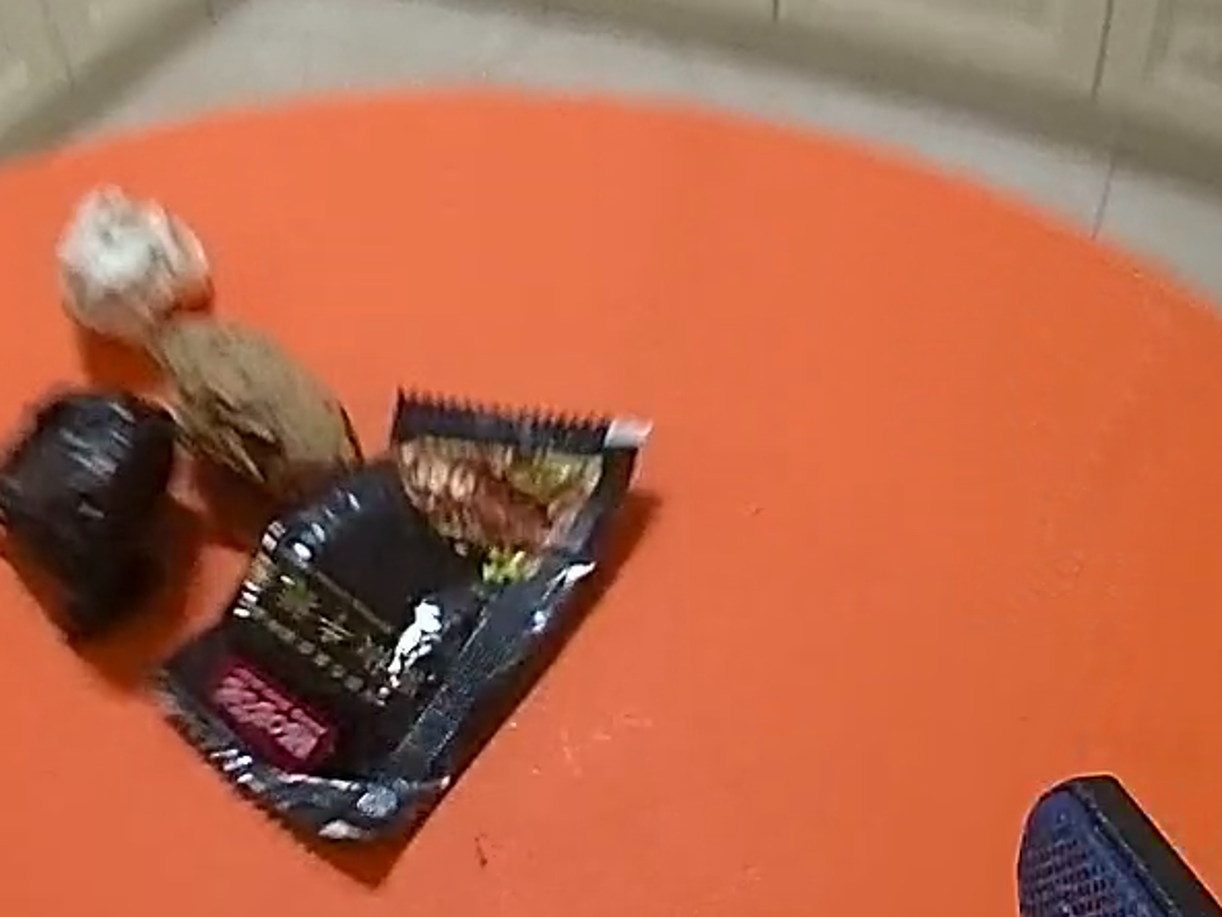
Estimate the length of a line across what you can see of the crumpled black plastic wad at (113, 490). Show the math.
Real size ≈ 3.7 cm
Endpoints: (15, 559), (176, 447)
Size in pixels = √((176 − 15)² + (559 − 447)²) = 196 px
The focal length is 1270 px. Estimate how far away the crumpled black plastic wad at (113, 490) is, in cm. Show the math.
Depth = focal length × real size ÷ size in pixels = 1270 × 3.7 ÷ 196 = 24.0 cm
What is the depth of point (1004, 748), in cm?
19.6
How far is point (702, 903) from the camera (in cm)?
18.6
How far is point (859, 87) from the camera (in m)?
1.47
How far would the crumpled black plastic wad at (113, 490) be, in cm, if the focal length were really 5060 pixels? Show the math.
Depth = focal length × real size ÷ size in pixels = 5060 × 3.7 ÷ 196 = 95.5 cm
